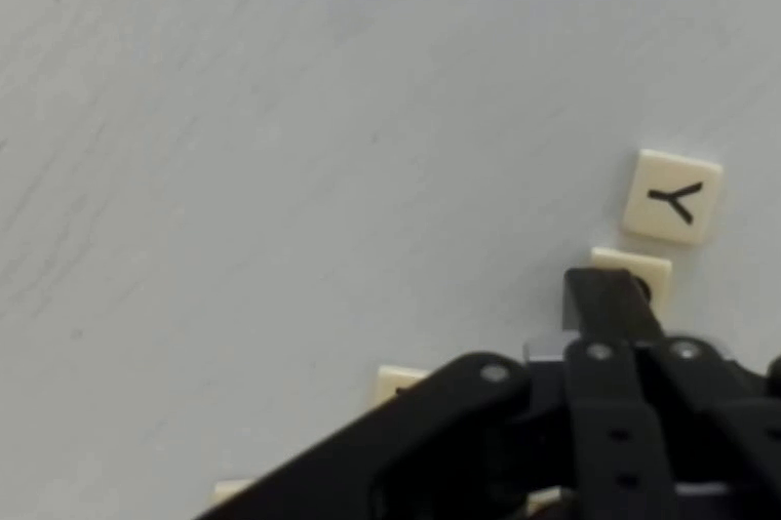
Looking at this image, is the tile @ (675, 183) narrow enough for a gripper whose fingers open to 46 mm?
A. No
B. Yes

B

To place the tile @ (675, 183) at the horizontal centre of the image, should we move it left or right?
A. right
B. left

B

